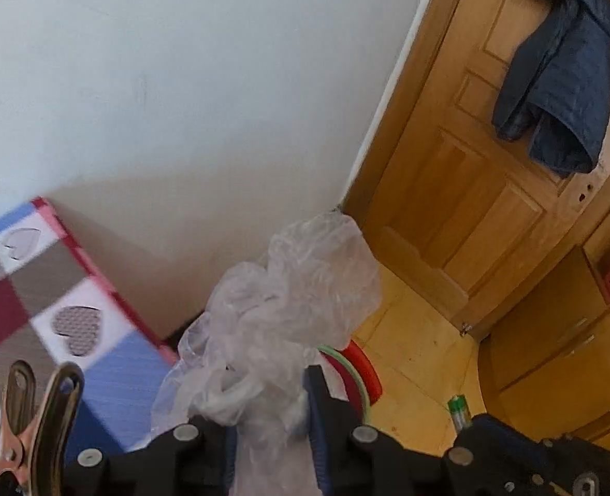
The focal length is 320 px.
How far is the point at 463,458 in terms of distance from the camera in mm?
61

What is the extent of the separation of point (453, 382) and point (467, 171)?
893mm

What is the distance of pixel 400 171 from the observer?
128.0cm

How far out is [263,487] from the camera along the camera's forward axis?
0.272 feet

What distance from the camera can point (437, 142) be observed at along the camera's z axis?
1.125 meters

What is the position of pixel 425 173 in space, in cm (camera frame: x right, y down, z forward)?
(48.9, -30.9, 121.6)

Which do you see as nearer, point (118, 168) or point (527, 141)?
point (118, 168)

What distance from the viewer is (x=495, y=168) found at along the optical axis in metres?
1.027

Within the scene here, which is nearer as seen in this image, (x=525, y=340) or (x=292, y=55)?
(x=292, y=55)

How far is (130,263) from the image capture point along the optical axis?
55.5cm

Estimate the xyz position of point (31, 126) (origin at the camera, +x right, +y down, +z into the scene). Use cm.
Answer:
(-30.8, -15.8, 25.0)

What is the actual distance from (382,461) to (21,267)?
13.25 inches

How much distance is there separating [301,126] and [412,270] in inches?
37.77

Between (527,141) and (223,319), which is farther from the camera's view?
(527,141)

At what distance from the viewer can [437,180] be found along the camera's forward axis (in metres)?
1.200

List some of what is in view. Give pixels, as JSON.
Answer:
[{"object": "crumpled clear plastic bag", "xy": [284, 311]}]

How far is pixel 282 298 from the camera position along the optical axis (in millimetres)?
122

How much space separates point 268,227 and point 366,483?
96.9cm
